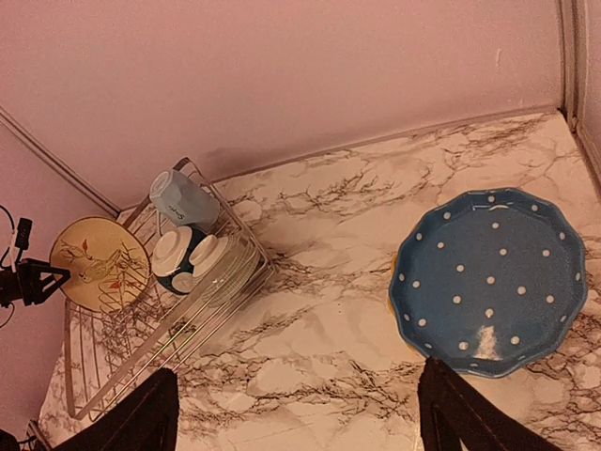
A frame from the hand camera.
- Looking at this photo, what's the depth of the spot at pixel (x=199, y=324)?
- I'd estimate 46.9 cm.
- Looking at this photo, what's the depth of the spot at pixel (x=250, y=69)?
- I'd estimate 46.0 cm.
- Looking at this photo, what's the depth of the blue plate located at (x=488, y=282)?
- I'd estimate 26.3 cm.
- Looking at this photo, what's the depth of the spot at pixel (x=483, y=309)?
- I'd estimate 25.2 cm.
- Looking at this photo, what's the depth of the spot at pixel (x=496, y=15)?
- I'd estimate 29.2 cm.
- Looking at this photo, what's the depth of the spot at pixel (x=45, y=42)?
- I'd estimate 43.6 cm.
